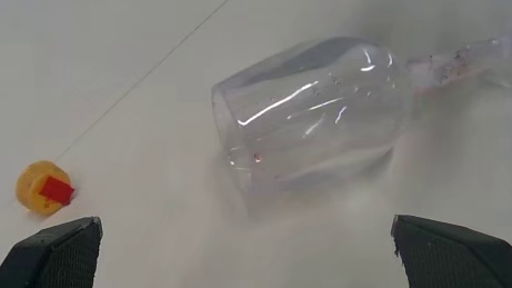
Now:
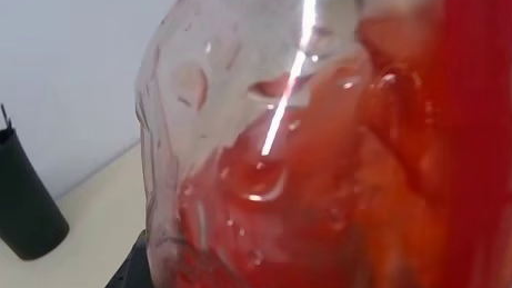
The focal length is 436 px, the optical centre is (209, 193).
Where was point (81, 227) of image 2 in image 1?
out of view
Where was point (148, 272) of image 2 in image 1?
on the gripper
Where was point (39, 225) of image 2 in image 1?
out of view
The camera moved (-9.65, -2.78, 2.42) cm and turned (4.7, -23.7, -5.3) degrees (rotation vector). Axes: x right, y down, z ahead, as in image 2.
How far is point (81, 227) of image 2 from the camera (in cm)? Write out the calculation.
In image 1: out of view, so can't triangulate
Depth ≈ 47.2 cm
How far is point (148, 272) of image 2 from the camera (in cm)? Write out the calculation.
In image 1: it moves with the camera, so can't triangulate
Depth ≈ 6.8 cm
